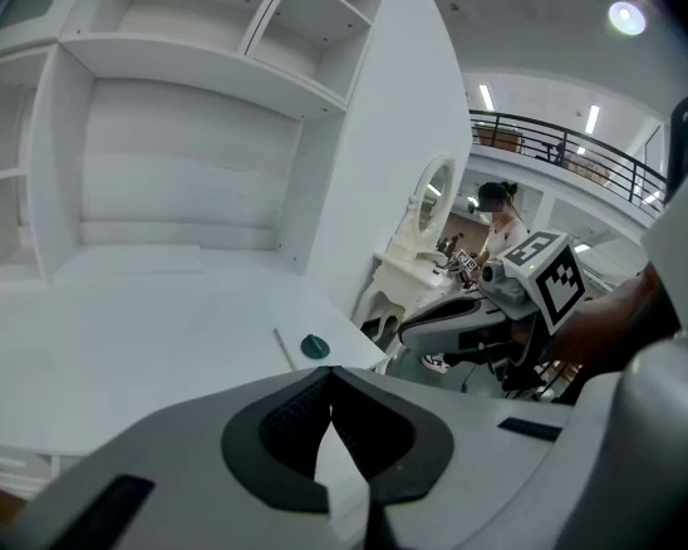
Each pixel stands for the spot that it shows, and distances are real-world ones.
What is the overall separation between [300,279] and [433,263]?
1325mm

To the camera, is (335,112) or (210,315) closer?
(210,315)

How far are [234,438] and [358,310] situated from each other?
141.1cm

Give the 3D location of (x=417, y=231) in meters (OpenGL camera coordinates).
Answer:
(0.556, 0.325, -1.380)

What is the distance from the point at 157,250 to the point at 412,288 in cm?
117.6

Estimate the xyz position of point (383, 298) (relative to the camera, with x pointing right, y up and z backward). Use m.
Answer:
(0.314, -0.184, -1.492)

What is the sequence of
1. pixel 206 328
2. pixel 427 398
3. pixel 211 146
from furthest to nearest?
1. pixel 211 146
2. pixel 206 328
3. pixel 427 398

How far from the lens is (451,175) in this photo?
1.36 m

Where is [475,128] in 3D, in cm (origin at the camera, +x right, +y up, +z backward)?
(285.0, 307.7, -304.2)

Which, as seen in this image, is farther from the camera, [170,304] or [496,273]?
[170,304]

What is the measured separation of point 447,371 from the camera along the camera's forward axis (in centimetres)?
147.9

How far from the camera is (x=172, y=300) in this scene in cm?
29.4

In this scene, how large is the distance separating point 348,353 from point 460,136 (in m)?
1.93

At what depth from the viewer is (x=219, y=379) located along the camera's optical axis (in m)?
0.21

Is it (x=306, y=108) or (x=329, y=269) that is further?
(x=329, y=269)

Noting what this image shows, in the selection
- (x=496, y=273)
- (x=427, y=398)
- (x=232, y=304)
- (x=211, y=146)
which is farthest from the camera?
(x=211, y=146)

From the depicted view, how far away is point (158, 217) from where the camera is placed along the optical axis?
41.6 cm

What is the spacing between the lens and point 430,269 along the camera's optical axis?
1293 mm

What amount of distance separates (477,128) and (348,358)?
16.566 feet

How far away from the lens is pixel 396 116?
2.674 feet

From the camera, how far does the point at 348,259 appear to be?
1.10m

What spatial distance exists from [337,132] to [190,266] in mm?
537

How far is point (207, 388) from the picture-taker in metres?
0.19
